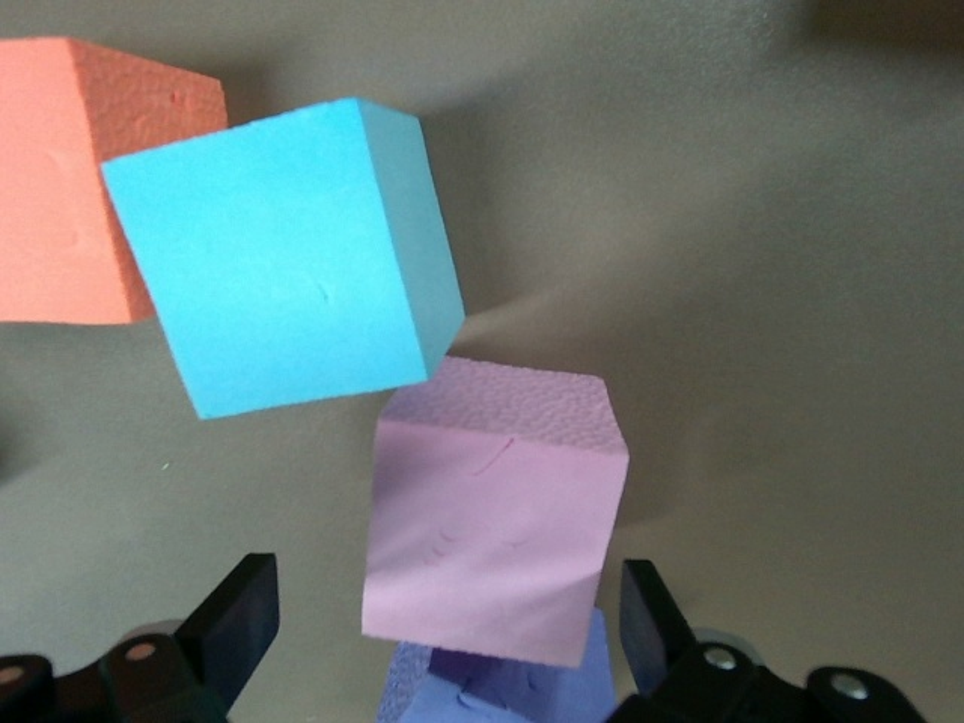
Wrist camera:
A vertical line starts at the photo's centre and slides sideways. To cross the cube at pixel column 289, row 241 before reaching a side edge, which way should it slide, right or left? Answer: left
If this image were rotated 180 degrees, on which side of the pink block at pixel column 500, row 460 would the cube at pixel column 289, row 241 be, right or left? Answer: right
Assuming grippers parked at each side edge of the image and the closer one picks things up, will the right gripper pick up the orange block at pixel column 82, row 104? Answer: no
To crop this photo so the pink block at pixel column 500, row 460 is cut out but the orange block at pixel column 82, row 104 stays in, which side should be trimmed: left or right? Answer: right
